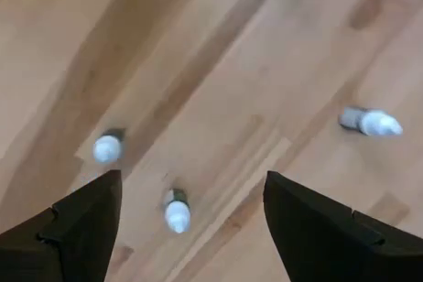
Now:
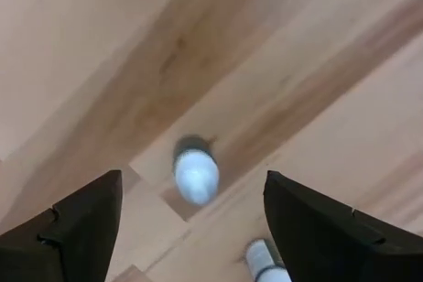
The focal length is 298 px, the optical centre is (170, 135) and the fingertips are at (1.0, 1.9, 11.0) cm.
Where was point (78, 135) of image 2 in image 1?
[39, 141]
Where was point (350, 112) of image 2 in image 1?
[207, 95]
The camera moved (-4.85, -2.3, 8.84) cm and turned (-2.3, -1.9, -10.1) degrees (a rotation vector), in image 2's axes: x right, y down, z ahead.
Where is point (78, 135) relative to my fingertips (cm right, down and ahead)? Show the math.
Same point in image 1: (39, 141)
Lens distortion: small
Without the rotation = (39, 141) rotated by (2.3, 1.9, 10.1) degrees = (52, 107)
Parallax in y = 107 − 135 = -28 px
Pixels from centre = 107 − 135 = -28 px
Depth = (focal length × move down − pixels from centre × move ahead) / parallax = (298 × (-2.3) − (-28) × 8.84) / (-28) = (-685.4 − (-247.52)) / (-28) = -437.88 / (-28) = 15.6 cm
Right of the camera = (x − centre x) × depth / focal length = (78 − 170) × 15.6 / 298 = -4.8 cm
Down from the camera = (y − centre y) × depth / focal length = (135 − 135) × 15.6 / 298 = 0.0 cm
Offset = (right, down, depth) − fingertips = (-4.8, 0.0, 15.6) − (1.0, 1.9, 11.0) = (-5.8, -1.9, 4.6) cm
Is that point where the fingertips would close? no
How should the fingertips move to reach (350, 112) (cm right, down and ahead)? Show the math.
Same point in image 1: (207, 95)
Lens distortion: small
Without the rotation = (207, 95) rotated by (2.3, 1.9, 10.1) degrees = (225, 91)
Parallax in x = 225 − 350 = -125 px
Pixels from centre = 225 − 170 = 55 px
Depth = (focal length × move right − pixels from centre × move ahead) / parallax = (298 × (-4.85) − 55 × 8.84) / (-125) = (-1445.3 − 486.2) / (-125) = -1931.5 / (-125) = 15.5 cm
Right of the camera = (x − centre x) × depth / focal length = (350 − 170) × 15.5 / 298 = 9.4 cm
Down from the camera = (y − centre y) × depth / focal length = (112 − 135) × 15.5 / 298 = -1.2 cm
Offset = (right, down, depth) − fingertips = (9.4, -1.2, 15.5) − (1.0, 1.9, 11.0) = (8.4, -3.1, 4.5) cm
Is that point where the fingertips would close? no
